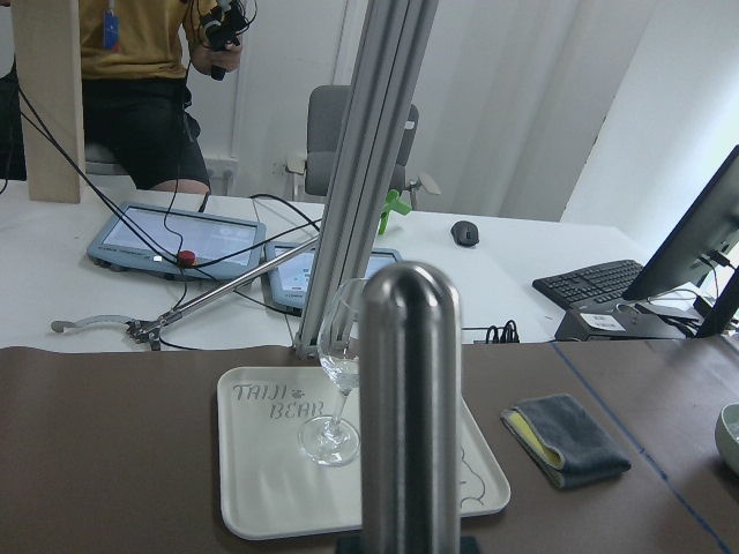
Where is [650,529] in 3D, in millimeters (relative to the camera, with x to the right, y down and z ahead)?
(314, 279, 598)

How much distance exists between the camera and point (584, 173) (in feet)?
7.68

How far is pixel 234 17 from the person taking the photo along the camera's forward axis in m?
1.08

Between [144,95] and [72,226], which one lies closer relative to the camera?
[72,226]

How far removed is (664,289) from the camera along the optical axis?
1.08 metres

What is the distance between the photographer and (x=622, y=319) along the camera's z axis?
1.10 m

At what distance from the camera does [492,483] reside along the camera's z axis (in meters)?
0.60

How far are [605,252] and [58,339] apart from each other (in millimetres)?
1394

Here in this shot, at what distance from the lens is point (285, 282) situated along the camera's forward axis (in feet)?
3.30

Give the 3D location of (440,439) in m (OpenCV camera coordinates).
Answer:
(0.013, 0.029, 0.096)

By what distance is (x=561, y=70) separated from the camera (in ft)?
7.79

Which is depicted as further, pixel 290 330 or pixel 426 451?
pixel 290 330

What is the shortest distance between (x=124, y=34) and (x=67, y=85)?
53.9cm

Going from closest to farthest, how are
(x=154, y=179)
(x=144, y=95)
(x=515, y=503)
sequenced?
(x=515, y=503) < (x=154, y=179) < (x=144, y=95)

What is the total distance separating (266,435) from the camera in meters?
0.59

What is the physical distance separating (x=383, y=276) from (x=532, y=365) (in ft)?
2.53

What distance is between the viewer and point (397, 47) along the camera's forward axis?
523 mm

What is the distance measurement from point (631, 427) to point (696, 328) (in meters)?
0.56

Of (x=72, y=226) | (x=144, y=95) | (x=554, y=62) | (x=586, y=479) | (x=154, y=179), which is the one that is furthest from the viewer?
(x=554, y=62)

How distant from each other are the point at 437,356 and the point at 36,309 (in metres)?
0.91

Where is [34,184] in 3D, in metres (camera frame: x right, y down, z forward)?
(-0.686, -0.196, 1.093)

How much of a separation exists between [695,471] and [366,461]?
764 mm

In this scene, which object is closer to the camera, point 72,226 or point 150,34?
point 72,226
